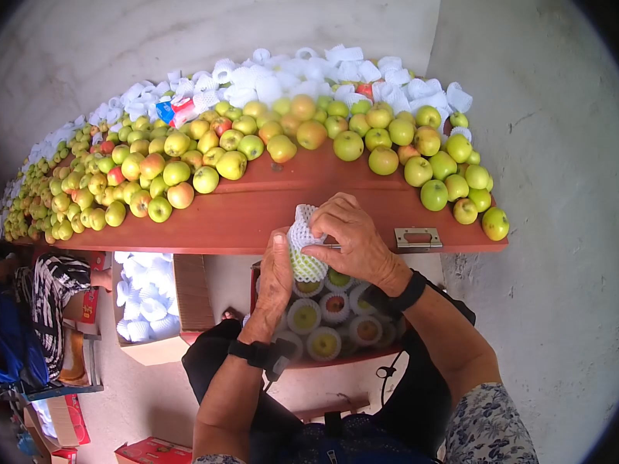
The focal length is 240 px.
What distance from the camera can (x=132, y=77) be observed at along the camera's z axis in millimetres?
684

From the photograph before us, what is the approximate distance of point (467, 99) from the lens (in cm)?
52.3

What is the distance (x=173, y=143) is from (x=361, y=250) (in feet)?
1.62

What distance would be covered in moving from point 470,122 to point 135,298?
117.5 cm

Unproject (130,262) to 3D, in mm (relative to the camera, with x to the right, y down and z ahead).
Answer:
(-600, 99, 629)

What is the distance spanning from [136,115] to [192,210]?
0.56 m

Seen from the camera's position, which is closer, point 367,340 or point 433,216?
point 433,216

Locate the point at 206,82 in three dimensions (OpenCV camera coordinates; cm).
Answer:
(-32.5, -48.7, 59.9)

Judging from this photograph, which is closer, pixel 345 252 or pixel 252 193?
pixel 345 252

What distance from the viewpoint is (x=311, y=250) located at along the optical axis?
30.5cm

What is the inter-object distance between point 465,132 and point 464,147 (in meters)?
0.15

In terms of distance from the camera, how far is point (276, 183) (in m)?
0.53

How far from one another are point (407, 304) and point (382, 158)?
1.039ft

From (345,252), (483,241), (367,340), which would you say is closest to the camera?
(345,252)

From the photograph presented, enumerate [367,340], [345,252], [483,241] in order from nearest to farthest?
[345,252], [483,241], [367,340]

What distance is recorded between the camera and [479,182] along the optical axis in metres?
0.41

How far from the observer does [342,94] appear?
0.59 meters

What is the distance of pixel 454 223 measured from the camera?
45.5 cm

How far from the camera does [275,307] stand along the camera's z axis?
12.33 inches

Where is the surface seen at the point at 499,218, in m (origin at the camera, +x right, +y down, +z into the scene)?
(0.425, -0.032, 0.402)

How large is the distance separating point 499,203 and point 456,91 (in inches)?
14.42

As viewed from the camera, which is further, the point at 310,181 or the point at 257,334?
the point at 310,181

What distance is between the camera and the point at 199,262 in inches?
28.50
